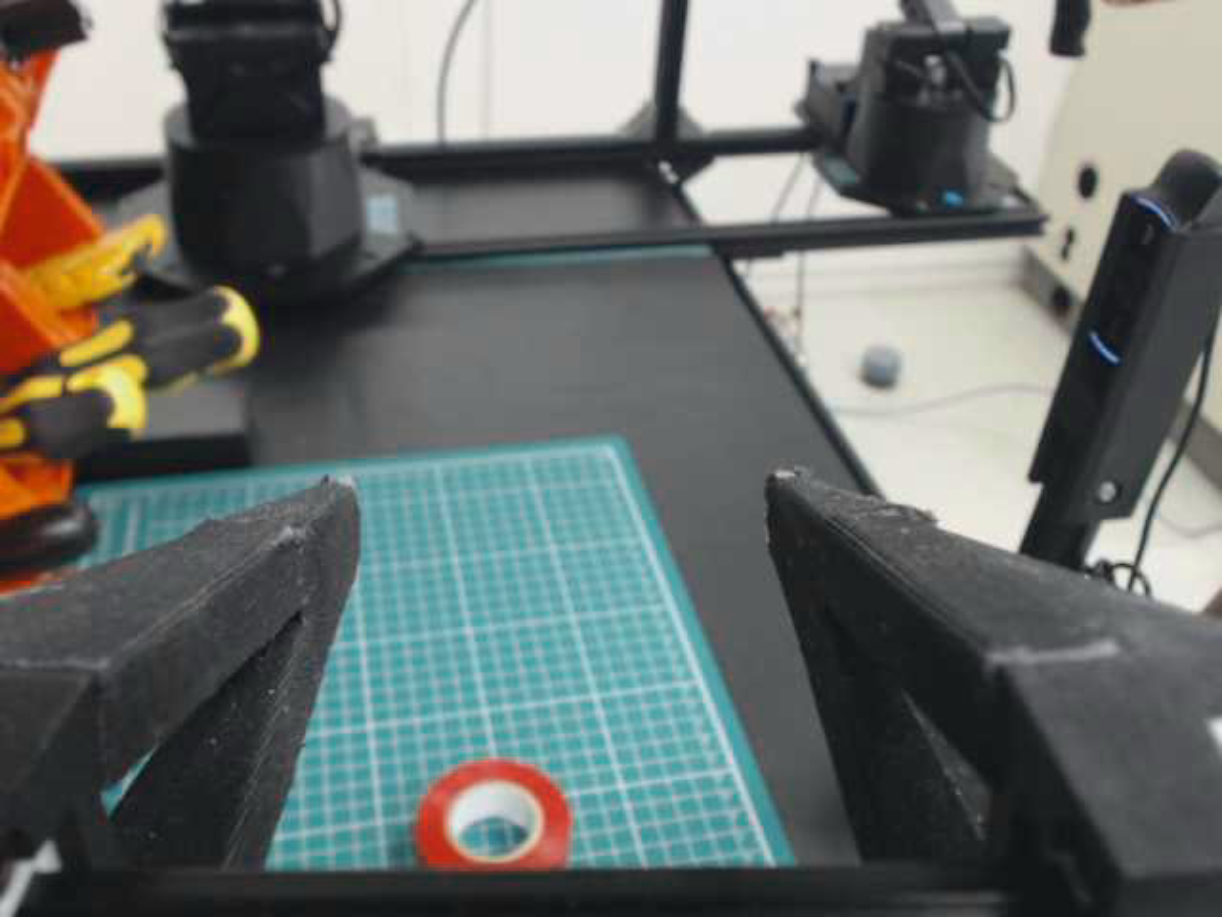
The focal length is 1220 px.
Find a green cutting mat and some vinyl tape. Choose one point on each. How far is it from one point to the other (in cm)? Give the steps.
Green cutting mat: pixel (518, 575), depth ≈ 60.1 cm
Vinyl tape: pixel (493, 816), depth ≈ 48.5 cm
Offset across the image ≈ 8.4 cm
Depth offset = 60.1 − 48.5 = 11.6 cm
Total distance = √(offset across the image² + depth offset²) = √(8.4² + 11.6²) = 14.3 cm
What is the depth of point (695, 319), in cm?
80.6
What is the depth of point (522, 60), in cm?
199.5
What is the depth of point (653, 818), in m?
0.491
